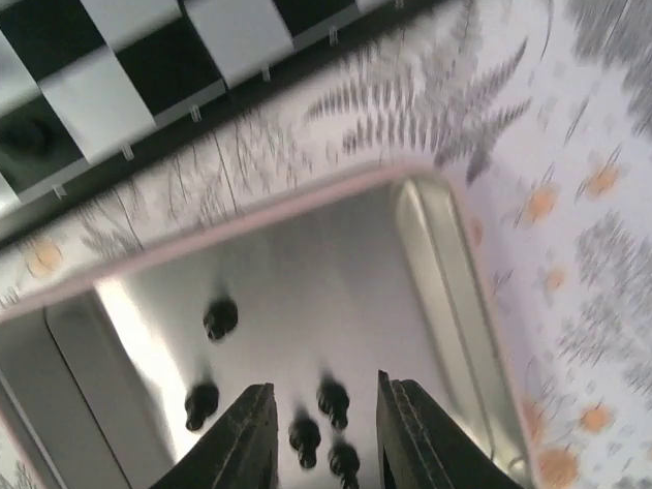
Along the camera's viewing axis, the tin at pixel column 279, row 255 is 21 centimeters out.
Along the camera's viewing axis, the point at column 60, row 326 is 20 centimeters out.
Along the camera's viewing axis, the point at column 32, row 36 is 17 centimeters out.
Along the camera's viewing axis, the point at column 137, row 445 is 21 centimeters out.
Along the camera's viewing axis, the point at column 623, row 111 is 22 centimeters out.
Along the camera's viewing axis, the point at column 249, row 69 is 18 centimeters out.
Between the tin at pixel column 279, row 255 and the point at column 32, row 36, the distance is 13 centimeters.
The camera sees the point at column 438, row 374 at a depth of 23 centimeters.
